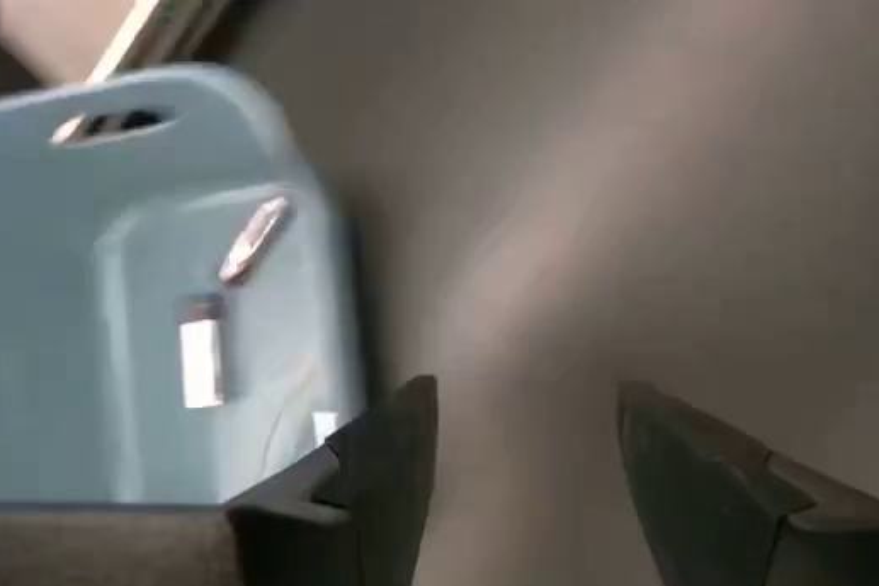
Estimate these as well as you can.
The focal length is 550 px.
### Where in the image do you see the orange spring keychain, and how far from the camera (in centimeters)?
I can't spot any orange spring keychain.

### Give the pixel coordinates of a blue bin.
<118, 323>

